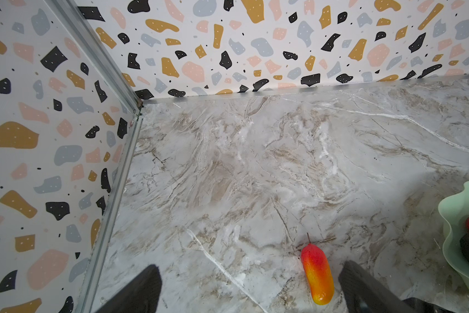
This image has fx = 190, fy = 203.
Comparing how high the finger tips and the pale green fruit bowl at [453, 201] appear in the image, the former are lower.
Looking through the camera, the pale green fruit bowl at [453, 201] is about 0.309 m away.
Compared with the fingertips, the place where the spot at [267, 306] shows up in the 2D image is lower.
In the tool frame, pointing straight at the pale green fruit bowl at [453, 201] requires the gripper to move down.
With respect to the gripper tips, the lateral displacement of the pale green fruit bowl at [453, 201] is 0.341 m right.
